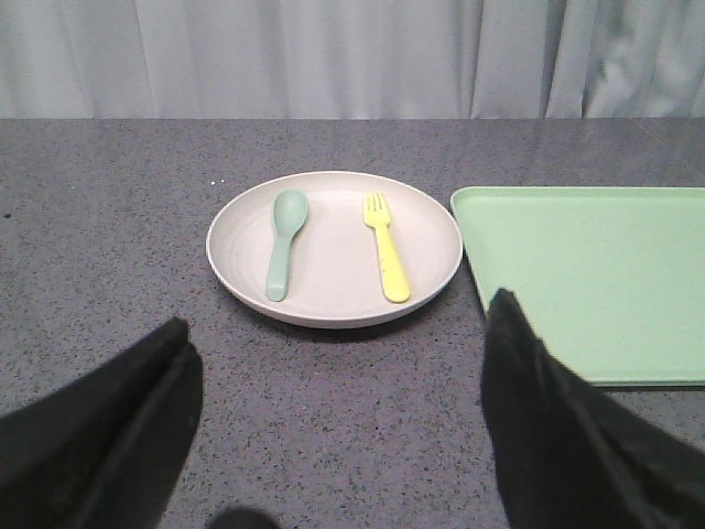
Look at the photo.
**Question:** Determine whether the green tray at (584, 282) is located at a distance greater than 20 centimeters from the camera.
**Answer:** yes

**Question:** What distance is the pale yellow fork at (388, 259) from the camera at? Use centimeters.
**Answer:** 47.8 centimeters

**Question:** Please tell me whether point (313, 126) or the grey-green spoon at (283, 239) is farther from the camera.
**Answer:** point (313, 126)

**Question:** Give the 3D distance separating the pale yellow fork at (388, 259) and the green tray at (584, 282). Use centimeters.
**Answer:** 17.4 centimeters

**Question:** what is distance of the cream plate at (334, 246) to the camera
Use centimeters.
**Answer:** 51.1 centimeters

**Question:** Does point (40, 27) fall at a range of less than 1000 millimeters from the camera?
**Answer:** yes

